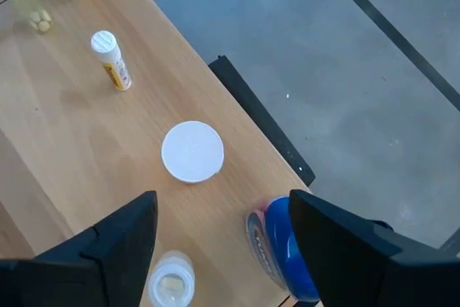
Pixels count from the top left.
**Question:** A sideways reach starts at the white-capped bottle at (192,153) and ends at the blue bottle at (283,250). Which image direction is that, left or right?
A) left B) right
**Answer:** B) right

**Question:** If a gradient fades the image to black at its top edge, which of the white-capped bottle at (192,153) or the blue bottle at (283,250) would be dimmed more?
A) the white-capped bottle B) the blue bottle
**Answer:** A) the white-capped bottle

